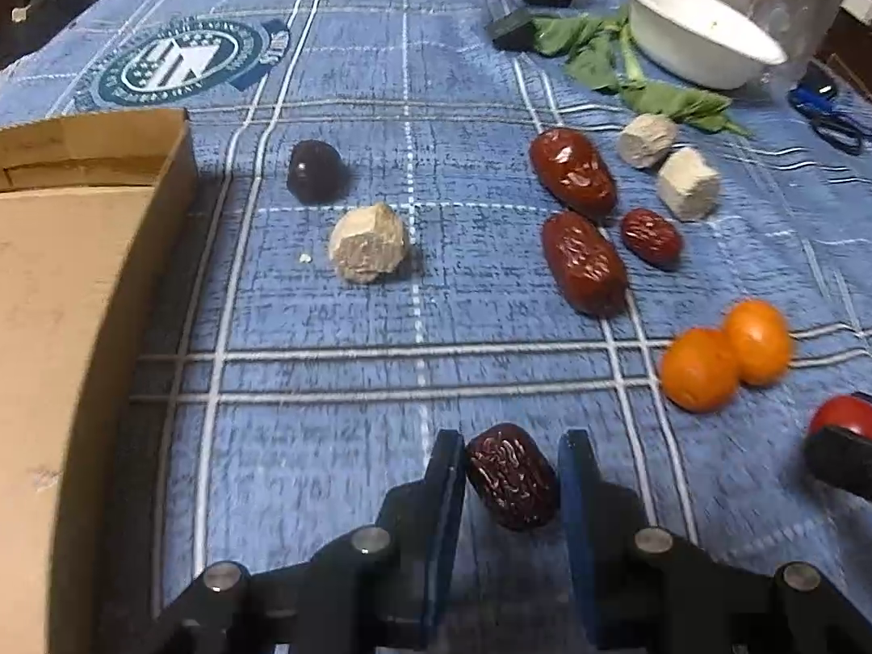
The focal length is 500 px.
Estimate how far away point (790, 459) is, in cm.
17.0
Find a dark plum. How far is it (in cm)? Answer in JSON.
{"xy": [316, 169], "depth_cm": 18.1}
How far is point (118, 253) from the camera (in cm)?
15.1
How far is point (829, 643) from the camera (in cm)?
5.1
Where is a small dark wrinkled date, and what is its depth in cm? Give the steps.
Pixel: (513, 475)
Edge pixels: (481, 500), (545, 457)
Size in pixels = √((545 - 481)² + (500 - 457)²) = 77 px
True size ≈ 1.8 cm
Depth = focal length · true size / size in pixels = 500 · 1.8 / 77 = 11.7 cm
